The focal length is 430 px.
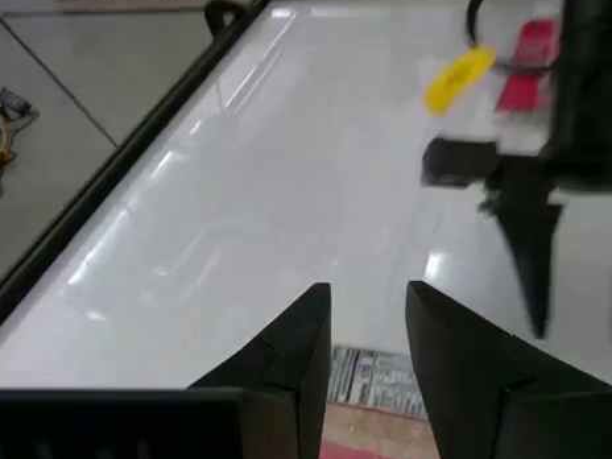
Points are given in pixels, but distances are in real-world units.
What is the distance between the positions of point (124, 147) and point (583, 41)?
1.498 feet

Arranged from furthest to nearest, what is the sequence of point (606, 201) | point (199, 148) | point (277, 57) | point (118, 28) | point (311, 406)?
1. point (118, 28)
2. point (277, 57)
3. point (199, 148)
4. point (606, 201)
5. point (311, 406)

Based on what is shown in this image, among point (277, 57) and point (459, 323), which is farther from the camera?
point (277, 57)

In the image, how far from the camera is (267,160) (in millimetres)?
447

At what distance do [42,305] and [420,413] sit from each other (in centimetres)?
34.1

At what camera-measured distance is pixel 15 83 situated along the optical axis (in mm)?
2848

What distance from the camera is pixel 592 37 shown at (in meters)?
0.186

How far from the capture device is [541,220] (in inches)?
7.83

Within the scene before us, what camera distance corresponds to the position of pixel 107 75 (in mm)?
2597

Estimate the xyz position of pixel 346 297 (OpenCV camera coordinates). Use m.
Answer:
(0.031, 0.051, 0.323)

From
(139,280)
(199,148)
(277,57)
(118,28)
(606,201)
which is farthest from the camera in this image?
(118,28)

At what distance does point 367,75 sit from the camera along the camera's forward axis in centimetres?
49.9

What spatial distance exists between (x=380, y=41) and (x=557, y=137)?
38.8 centimetres

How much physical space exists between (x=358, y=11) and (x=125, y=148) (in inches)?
14.47

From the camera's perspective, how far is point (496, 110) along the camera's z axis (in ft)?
1.303

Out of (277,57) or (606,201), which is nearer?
(606,201)

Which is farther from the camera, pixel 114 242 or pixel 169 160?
pixel 169 160

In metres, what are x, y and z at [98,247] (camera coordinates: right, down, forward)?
(-0.201, 0.017, 0.426)

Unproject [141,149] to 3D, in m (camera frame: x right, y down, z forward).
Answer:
(-0.190, -0.092, 0.507)

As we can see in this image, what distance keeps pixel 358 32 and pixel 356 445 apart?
504mm

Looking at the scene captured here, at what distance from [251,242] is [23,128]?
263.6 centimetres

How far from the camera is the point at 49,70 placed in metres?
2.711

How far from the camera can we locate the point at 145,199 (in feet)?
1.490
